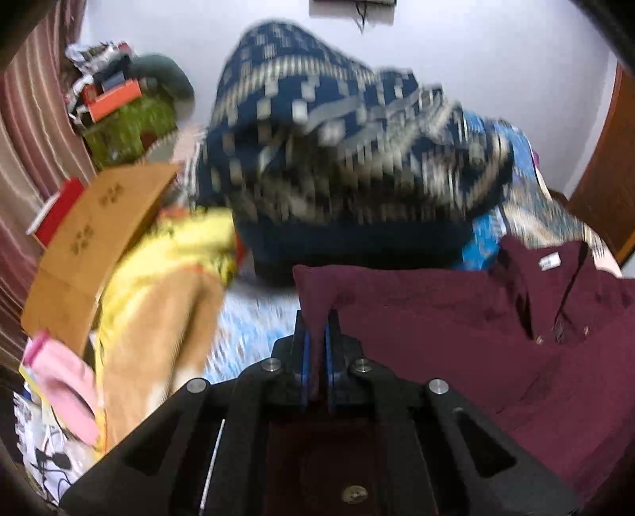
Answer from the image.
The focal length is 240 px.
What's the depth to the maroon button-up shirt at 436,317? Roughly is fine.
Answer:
0.16 m
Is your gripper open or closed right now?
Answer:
It looks nearly closed
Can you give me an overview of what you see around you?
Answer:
A maroon collared shirt lies in front of my gripper, with a large heap of dark blue patterned fabric behind it on a bed-like surface. To the left are yellow and tan cloth, an open cardboard box, something pink and a pile of assorted items. A striped curtain hangs at the far left, with a pale wall behind everything.
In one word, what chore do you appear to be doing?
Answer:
Folding
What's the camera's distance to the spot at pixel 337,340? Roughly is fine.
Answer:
0.09 m
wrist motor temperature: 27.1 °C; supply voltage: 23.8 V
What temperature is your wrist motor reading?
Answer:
My wrist motor is reading 27.1 °C.
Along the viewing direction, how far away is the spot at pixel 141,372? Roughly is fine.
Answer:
0.16 m
